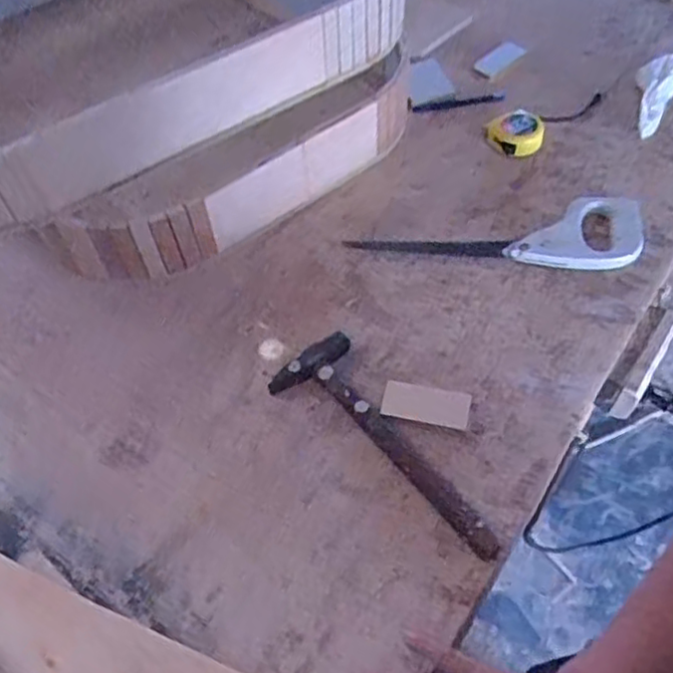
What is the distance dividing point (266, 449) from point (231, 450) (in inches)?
1.44

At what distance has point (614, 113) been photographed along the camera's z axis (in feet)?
3.023

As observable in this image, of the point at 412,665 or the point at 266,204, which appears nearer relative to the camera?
the point at 412,665

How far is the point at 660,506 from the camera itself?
1414 millimetres

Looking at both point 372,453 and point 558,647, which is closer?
point 372,453

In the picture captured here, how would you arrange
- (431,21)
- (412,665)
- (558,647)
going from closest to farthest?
(412,665) → (431,21) → (558,647)

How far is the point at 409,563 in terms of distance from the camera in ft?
2.059

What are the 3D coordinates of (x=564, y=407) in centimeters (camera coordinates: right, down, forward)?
(23.4, 7.3, 70.5)

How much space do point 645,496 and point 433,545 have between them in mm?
976

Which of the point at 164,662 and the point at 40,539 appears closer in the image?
the point at 164,662

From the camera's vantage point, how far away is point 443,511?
0.645 meters

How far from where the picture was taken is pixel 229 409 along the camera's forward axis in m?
0.730

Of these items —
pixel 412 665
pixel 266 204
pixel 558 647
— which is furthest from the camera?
pixel 558 647

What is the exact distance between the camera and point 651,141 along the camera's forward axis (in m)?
0.901

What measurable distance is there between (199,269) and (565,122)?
52.6cm

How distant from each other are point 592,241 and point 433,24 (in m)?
0.511

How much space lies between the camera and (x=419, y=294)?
2.597 feet

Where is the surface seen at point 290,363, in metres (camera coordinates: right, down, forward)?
(-0.048, 0.029, 0.722)

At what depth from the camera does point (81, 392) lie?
74.9 cm

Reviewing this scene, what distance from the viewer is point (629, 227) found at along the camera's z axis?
812 mm

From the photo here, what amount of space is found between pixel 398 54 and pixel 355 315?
1.311ft

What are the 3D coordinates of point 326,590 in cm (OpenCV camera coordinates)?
(-0.9, 22.9, 62.0)

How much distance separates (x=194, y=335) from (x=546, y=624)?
93.5 cm
